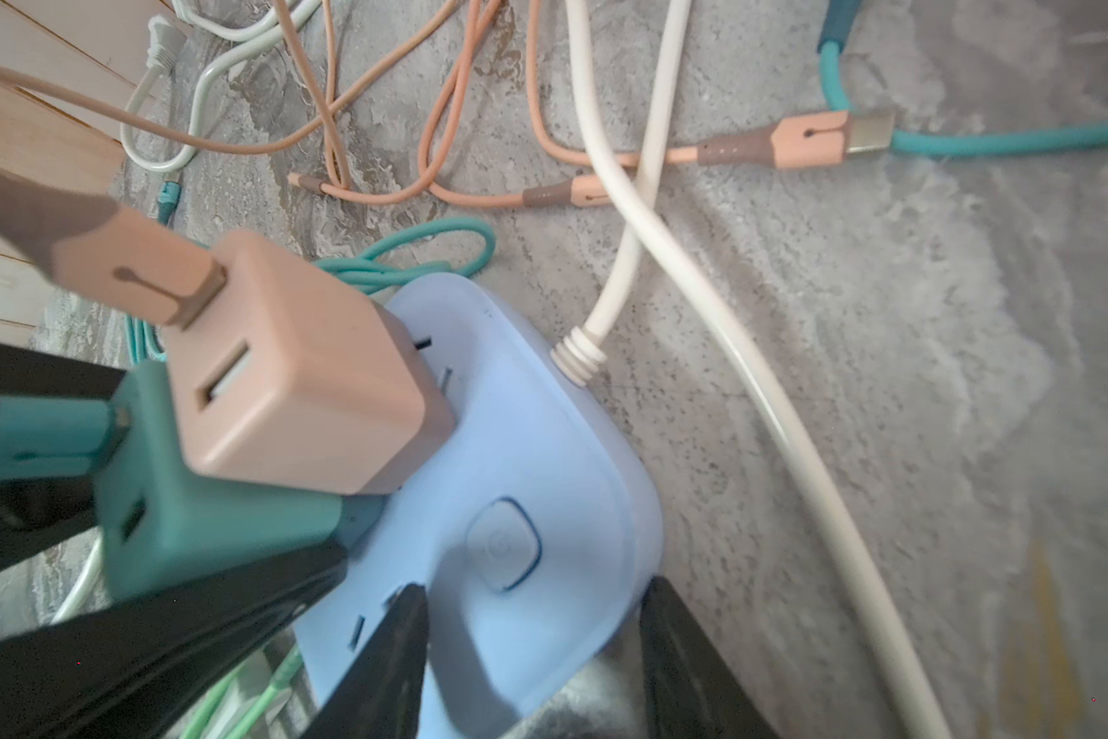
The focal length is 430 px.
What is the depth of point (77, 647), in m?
0.064
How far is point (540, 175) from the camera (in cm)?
14.5
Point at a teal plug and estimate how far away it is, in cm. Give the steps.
Position in the image: (42, 428)
Opposite edges: (24, 397), (24, 478)
Apparent size = 478 − 397 = 81 px
True size ≈ 1.4 cm
Depth = focal length × true size ÷ apparent size = 430 × 1.4 ÷ 81 = 7.4 cm
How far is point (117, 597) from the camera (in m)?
0.073
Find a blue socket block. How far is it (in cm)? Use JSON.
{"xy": [185, 525], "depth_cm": 7.0}
